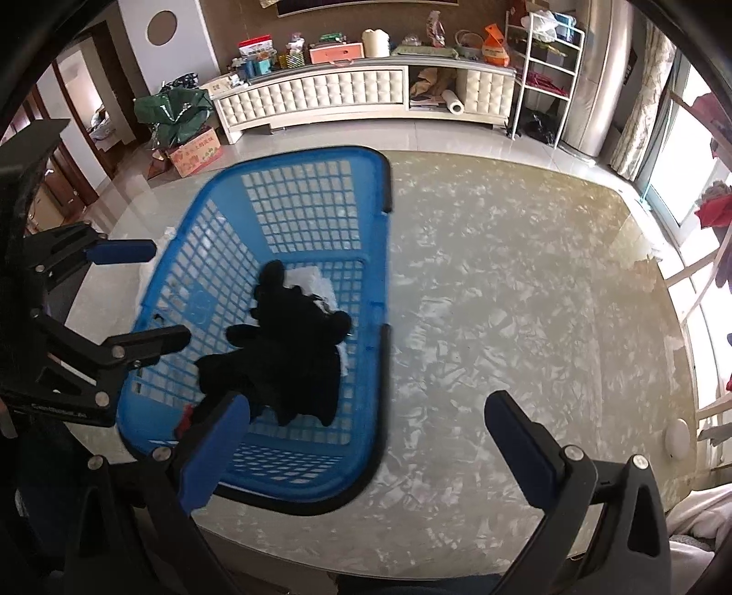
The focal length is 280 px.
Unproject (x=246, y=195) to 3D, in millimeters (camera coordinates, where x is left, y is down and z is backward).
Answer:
(127, -122, -257)

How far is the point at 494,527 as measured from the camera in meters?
0.19

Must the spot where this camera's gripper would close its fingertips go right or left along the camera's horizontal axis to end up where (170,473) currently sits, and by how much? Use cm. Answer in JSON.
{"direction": "left", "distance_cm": 5.6}

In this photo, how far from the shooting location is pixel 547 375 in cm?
25.4

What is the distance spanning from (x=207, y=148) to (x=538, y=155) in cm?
195.8

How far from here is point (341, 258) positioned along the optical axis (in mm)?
337

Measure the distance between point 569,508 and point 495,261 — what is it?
32.7cm

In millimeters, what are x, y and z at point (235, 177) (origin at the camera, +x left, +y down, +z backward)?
(134, -138, -240)

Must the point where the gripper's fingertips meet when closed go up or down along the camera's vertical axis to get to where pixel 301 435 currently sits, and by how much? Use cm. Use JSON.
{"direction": "down", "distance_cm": 8.0}

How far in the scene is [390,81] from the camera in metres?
1.13

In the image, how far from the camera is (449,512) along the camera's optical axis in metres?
0.20

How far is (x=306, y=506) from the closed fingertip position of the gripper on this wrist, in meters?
0.06

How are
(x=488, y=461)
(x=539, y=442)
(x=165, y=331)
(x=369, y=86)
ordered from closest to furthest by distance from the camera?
(x=539, y=442) < (x=165, y=331) < (x=488, y=461) < (x=369, y=86)

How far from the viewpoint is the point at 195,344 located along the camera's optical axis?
0.21 meters

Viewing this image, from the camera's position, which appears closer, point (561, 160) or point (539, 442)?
point (539, 442)

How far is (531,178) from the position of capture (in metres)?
0.41

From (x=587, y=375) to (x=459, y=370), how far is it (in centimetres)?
16.6

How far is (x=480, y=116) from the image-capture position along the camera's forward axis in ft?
4.11

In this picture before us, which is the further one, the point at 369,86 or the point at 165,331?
the point at 369,86

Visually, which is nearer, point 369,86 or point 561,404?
point 561,404

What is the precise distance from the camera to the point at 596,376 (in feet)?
0.80

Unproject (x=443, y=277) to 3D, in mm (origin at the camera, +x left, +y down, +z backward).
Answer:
(-89, -41, -320)

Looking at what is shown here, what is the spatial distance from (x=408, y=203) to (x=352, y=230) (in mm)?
128

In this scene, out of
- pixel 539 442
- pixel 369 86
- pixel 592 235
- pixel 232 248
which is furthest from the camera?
pixel 369 86

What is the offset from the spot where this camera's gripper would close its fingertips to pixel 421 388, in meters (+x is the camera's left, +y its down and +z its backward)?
(-0.051, 0.037, -0.132)

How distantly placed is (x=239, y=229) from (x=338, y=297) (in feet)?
0.44

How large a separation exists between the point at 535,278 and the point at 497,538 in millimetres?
304
